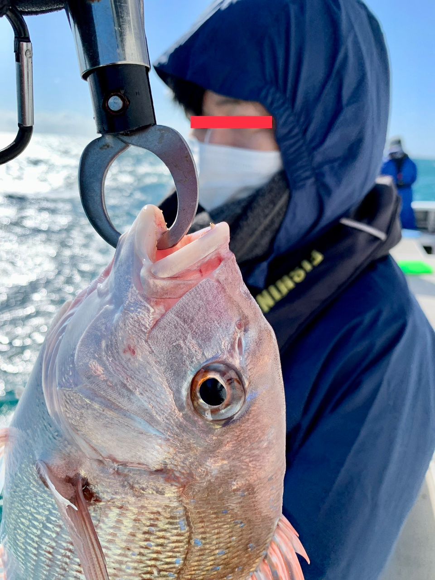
Q1. depth check: the white face mask vs the surface at x=343, y=387, which is farther
A1. That's the white face mask.

Q2. depth check: the surface at x=141, y=84 vs the surface at x=273, y=200, which is farther
A2. That's the surface at x=273, y=200.

Q3. Find the distance between the surface at x=164, y=299 and the camera. In cm, please.
A3. About 45.9 centimetres.

Q4. Please give distance of the surface at x=273, y=200 from the white face mask @ x=232, y=171. In cm, please.
A4. roughly 7.6 centimetres

